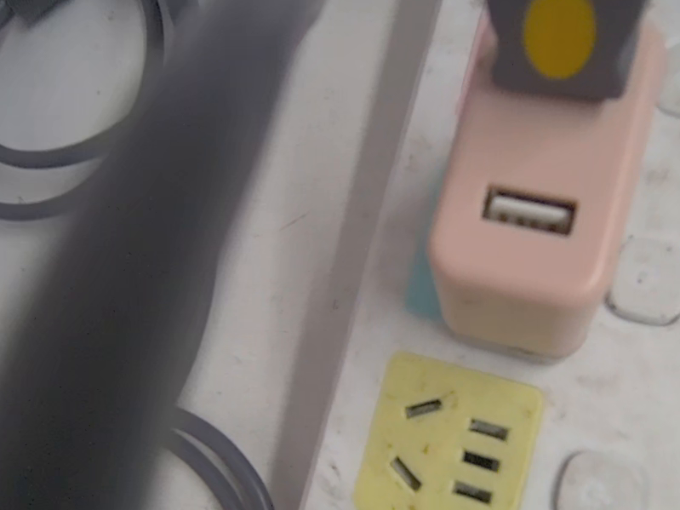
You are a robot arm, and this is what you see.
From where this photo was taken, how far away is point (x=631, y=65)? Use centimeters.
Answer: about 9.1 cm
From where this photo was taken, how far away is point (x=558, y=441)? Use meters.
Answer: about 0.115 m
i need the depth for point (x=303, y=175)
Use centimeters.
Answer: about 17.9 cm
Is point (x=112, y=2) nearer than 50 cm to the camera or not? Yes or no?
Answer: yes
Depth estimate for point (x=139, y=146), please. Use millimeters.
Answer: about 195 mm
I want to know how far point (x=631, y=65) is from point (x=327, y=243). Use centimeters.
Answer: about 9.6 cm
